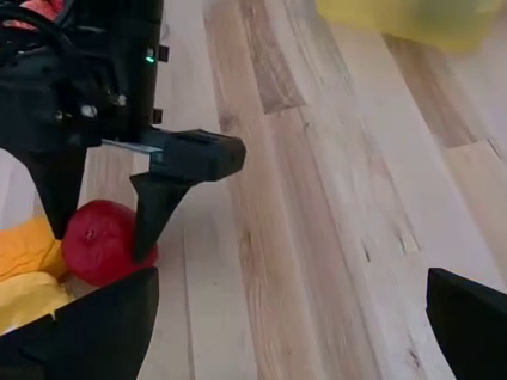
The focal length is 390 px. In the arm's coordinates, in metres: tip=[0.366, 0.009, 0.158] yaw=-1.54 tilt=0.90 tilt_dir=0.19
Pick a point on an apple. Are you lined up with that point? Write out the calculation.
Apple: at (99, 243)
Spot straight below the gripper: (322, 372)
Error right in the picture ≈ -0.146 m
Error up in the picture ≈ 0.081 m
Picture right, in the arm's axes = (cos(yaw), sin(yaw)) = (cos(-1.54), sin(-1.54)) = (0.031, -1.000)
Picture up, in the arm's axes = (-sin(yaw), cos(yaw)) = (1.000, 0.031)
Move = error right * picture right + error up * picture up = -0.146 * (0.031, -1.000) + 0.081 * (1.000, 0.031) = (0.076, 0.149) m
Goal = tip + move = (0.366, 0.009) + (0.076, 0.149) = (0.442, 0.158) m
Distance to move = sqrt(0.076^2 + 0.149^2) = 0.167 m
Lined up (within 0.02 m)? 0.167 >= 0.02, so no
